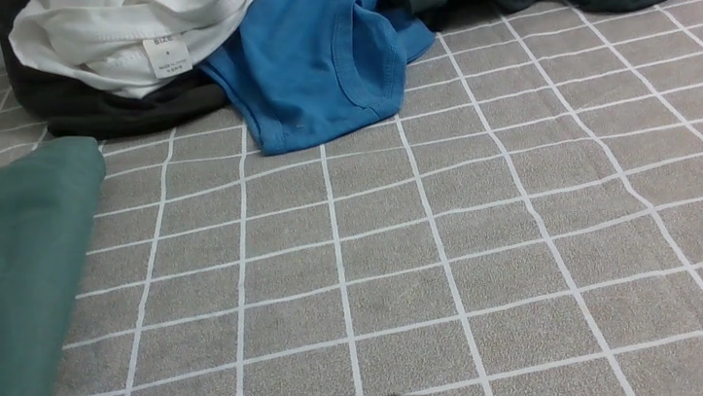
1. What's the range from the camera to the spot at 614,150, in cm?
45.2
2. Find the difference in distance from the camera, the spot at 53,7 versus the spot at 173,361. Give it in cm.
22.3
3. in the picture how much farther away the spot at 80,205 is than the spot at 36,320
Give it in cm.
8.0
